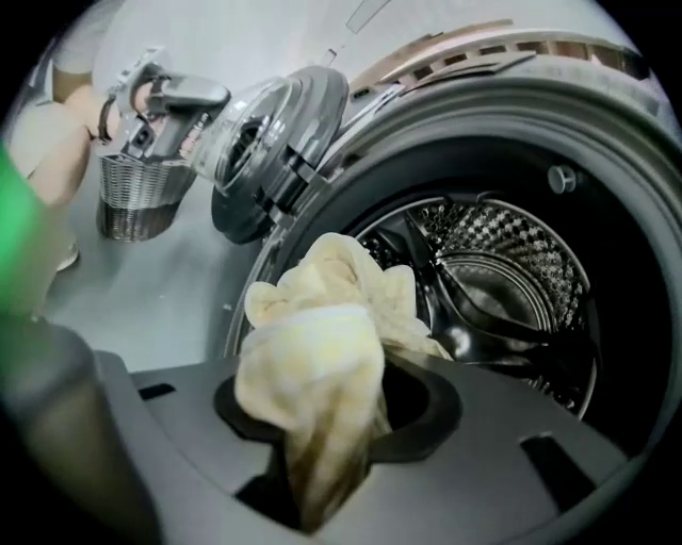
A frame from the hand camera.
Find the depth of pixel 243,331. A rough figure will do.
around 0.23 m
